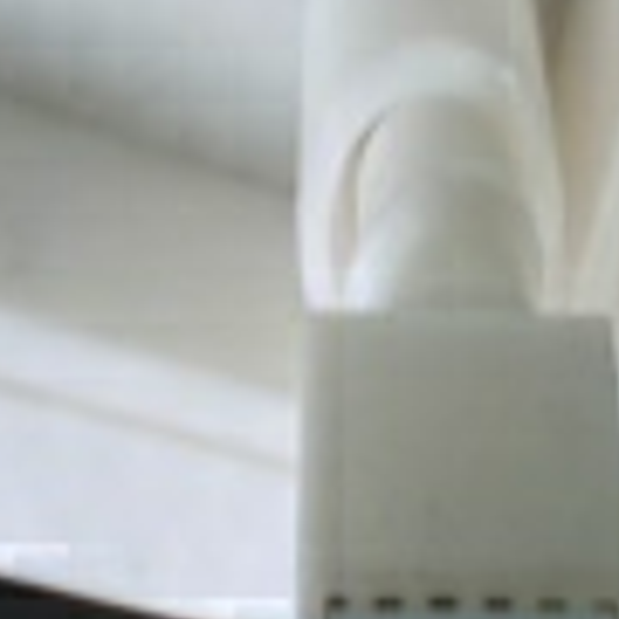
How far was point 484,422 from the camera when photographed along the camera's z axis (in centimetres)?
8.5

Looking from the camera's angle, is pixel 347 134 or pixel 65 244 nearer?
pixel 347 134

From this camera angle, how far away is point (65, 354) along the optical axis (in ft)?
0.47

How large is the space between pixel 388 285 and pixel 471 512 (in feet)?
0.05

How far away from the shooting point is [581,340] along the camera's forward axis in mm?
87

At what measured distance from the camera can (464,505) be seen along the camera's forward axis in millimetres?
83

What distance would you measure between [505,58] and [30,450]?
0.07 m

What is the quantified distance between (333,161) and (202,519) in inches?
1.59

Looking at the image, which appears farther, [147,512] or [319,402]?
[147,512]

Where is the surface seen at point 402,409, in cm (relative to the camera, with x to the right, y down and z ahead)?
(0.7, 0.4, 8.5)

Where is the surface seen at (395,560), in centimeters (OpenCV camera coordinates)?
(0.6, 1.1, 8.1)

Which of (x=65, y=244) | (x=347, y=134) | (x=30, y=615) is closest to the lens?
(x=347, y=134)

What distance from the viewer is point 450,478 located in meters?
0.08

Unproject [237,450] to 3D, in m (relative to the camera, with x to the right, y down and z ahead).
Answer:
(-0.010, 0.011, 0.150)

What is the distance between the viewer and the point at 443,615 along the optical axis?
8.0cm

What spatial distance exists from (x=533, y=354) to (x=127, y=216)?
82 mm

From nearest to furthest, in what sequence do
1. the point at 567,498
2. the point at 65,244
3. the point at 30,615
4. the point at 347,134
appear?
the point at 567,498 < the point at 347,134 < the point at 65,244 < the point at 30,615

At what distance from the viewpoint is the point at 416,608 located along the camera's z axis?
0.08m

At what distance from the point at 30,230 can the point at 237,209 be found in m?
0.03

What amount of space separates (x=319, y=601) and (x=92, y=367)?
0.235 ft

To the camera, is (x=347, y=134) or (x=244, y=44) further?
(x=244, y=44)

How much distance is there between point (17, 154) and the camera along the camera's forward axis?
156mm

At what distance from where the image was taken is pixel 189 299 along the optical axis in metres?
0.15
